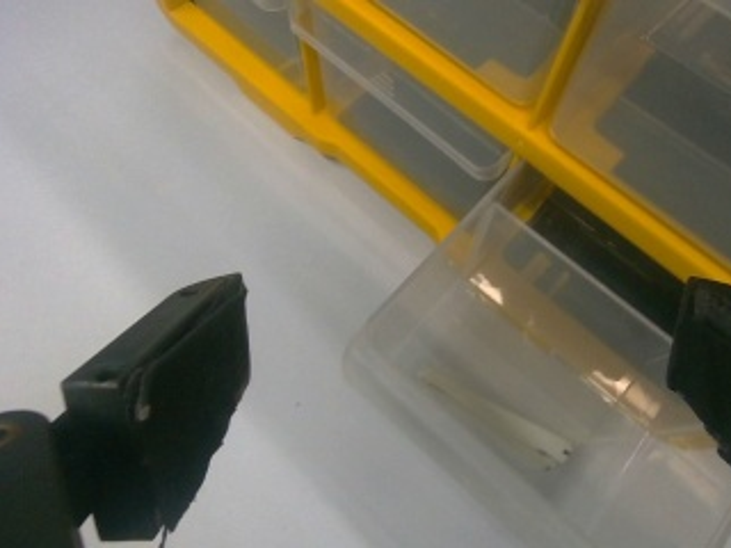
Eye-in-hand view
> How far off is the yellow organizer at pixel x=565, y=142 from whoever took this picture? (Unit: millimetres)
about 157 millimetres
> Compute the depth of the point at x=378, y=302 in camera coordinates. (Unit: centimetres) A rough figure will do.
about 27 centimetres
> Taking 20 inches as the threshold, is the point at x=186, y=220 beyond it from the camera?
no
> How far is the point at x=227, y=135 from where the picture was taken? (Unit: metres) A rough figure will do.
about 0.31 metres
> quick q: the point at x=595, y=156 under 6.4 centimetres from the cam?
no
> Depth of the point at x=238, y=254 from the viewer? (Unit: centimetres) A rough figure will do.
about 28 centimetres
